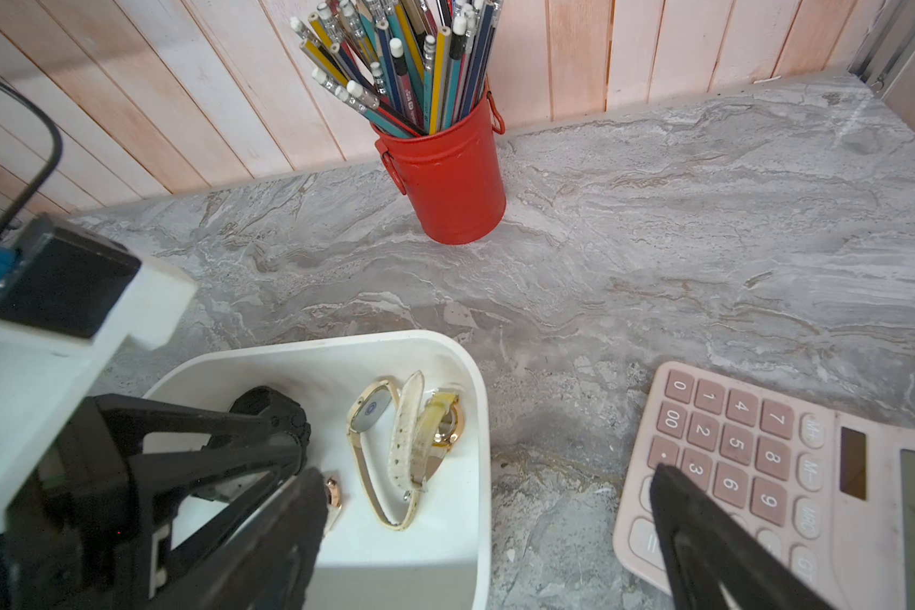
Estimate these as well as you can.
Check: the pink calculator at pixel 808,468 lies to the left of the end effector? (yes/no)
no
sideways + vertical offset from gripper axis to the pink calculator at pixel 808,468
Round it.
right: 0.17 meters, down: 0.08 meters
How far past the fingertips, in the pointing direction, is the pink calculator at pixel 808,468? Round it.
around 0.07 meters
